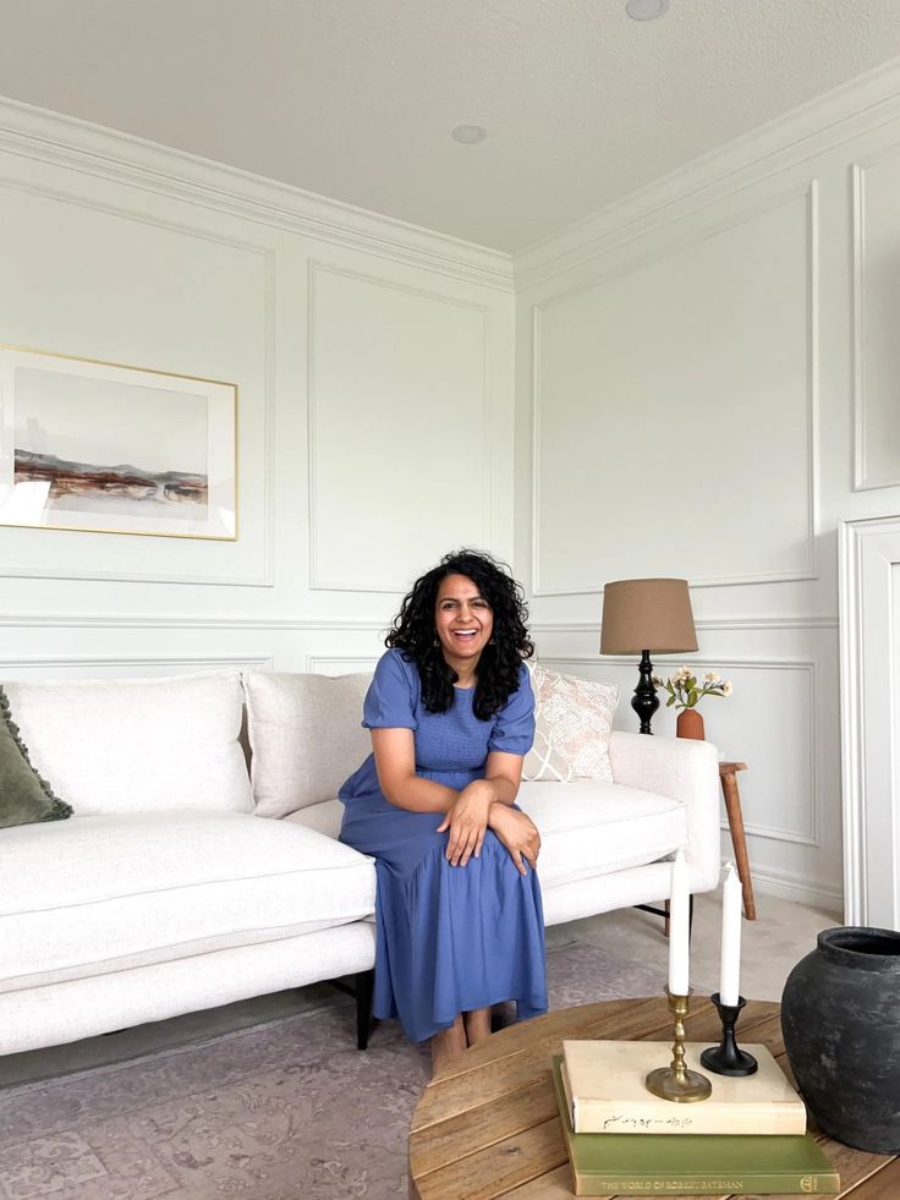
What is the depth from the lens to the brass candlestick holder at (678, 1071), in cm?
111.7
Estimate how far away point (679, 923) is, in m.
1.11
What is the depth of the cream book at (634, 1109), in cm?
106.6
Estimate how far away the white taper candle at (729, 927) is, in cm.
111.6
